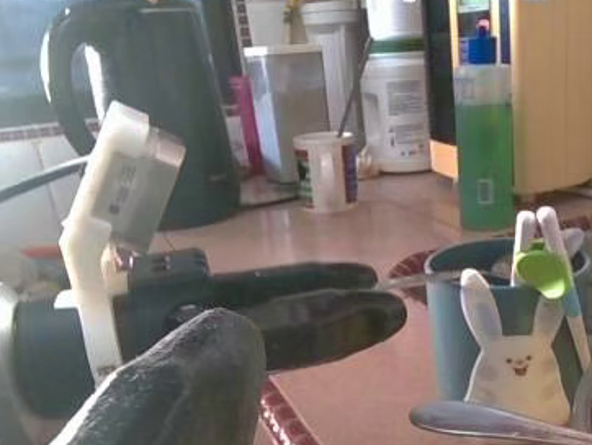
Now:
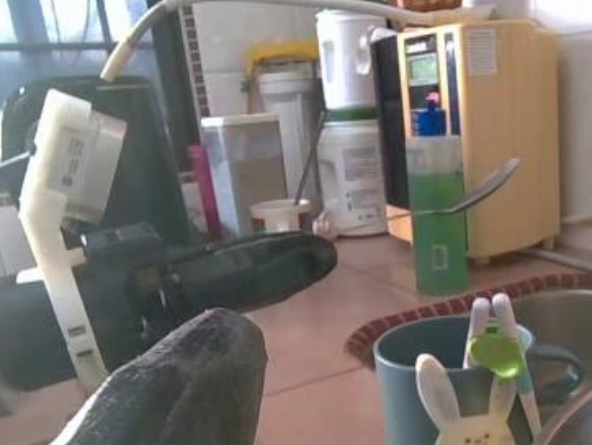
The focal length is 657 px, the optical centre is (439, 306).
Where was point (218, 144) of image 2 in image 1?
[261, 75]
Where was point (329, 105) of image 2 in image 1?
[374, 35]
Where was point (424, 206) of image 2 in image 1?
[470, 138]
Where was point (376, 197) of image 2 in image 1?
[420, 132]
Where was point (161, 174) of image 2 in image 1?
[204, 105]
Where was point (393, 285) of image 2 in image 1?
[435, 221]
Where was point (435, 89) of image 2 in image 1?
[486, 15]
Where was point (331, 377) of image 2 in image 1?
hidden
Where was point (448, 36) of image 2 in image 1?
out of view
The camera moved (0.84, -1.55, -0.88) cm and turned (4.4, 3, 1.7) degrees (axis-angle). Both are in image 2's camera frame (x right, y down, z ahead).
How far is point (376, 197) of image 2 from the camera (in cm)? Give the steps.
Same point in image 1: (420, 132)
Lens distortion: small
Without the rotation = (420, 132) rotated by (-4.4, -3, -1.7) degrees = (382, 186)
Shift in y = 186 - 197 = -11 px
Pixels from centre = 186 - 306 = -120 px
Depth = (focal length * move down - pixels from centre * move ahead) / shift = (657 * (-1.55) - (-120) * (-0.88)) / (-11) = (-1018.35 - 105.6) / (-11) = -1123.95 / (-11) = 102.2 cm
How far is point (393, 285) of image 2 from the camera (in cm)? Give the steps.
Same point in image 1: (435, 221)
Lens distortion: small
Without the rotation = (435, 221) rotated by (-4.4, -3, -1.7) degrees = (399, 272)
Shift in y = 272 - 285 = -13 px
Pixels from centre = 272 - 306 = -34 px
Depth = (focal length * move down - pixels from centre * move ahead) / shift = (657 * (-1.55) - (-34) * (-0.88)) / (-13) = (-1018.35 - 29.92) / (-13) = -1048.27 / (-13) = 80.6 cm
